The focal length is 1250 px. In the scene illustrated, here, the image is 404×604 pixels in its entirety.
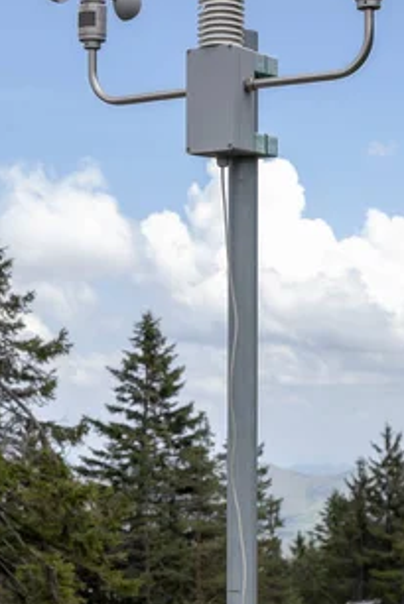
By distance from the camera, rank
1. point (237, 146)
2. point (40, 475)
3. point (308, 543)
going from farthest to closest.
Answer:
point (308, 543) > point (40, 475) > point (237, 146)

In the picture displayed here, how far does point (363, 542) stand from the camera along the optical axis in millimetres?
46159

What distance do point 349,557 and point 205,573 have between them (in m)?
11.8

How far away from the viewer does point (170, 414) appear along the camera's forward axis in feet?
128

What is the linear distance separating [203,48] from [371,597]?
4235cm

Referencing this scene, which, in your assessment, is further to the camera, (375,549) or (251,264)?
(375,549)

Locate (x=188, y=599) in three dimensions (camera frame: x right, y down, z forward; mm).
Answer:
(-400, 8654, 36085)

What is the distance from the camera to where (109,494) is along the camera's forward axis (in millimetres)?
30031

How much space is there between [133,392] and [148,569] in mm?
6151

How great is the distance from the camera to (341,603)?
45.6m

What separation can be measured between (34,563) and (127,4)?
14857 millimetres

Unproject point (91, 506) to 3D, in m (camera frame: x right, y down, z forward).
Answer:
(-1.81, 3.36, 20.36)

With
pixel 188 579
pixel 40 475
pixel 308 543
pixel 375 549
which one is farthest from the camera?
pixel 308 543

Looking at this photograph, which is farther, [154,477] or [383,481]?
[383,481]

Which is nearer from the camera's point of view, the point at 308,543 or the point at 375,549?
the point at 375,549

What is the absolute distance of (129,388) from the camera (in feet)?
129

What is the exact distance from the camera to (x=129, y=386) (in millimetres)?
39400

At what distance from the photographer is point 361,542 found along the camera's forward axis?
46.2 m

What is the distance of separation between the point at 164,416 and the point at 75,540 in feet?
65.3

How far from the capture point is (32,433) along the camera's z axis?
18.8 meters

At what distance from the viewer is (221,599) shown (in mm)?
36127

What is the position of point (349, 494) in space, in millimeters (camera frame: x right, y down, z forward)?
(5849, 7646, 49336)

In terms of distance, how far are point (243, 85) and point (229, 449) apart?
1.26 metres
